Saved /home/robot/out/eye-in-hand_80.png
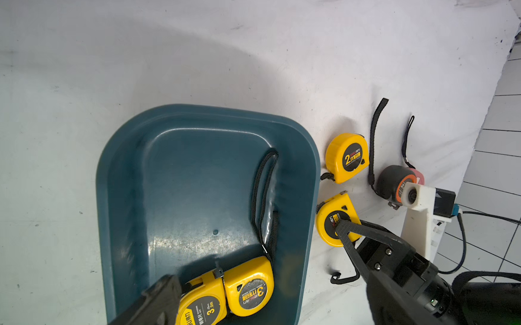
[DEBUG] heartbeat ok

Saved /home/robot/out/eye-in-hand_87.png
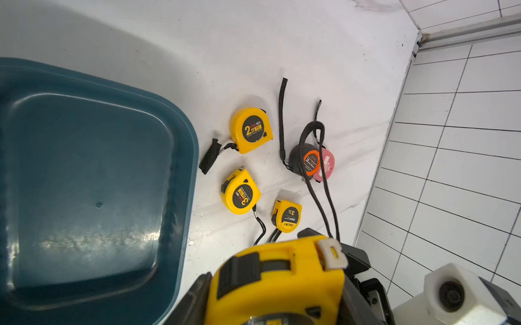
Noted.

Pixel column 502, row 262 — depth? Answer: approx. 15.9 inches
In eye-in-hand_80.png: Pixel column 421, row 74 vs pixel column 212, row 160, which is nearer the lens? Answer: pixel column 212, row 160
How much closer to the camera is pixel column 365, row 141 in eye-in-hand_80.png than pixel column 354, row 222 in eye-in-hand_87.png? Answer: 12.5 inches
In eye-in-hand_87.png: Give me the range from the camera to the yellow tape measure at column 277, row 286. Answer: approx. 2.7 inches
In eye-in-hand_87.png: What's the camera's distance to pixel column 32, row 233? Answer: approx. 8.0 inches
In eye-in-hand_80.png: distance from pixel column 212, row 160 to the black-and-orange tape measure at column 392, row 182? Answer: approx. 10.6 inches
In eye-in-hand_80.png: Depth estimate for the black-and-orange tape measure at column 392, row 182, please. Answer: approx. 11.9 inches
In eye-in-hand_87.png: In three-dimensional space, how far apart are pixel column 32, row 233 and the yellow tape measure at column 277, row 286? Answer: approx. 10.6 inches
